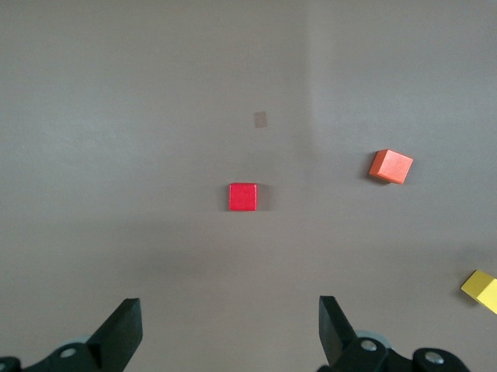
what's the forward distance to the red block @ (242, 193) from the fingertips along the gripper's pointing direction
Roughly 39.0 cm ahead of the tips.
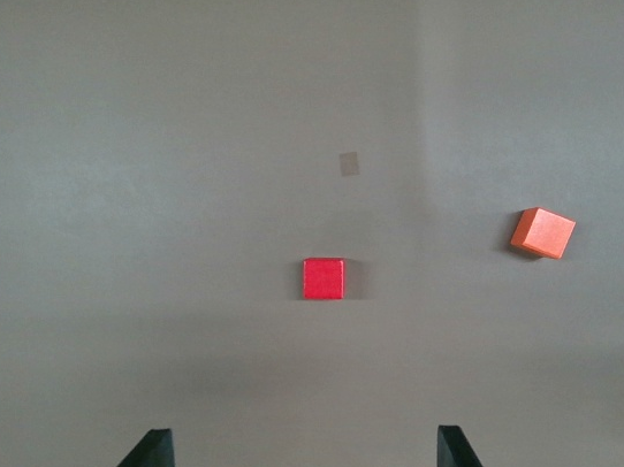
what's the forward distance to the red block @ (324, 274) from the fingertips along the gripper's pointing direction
Roughly 39.0 cm ahead of the tips.
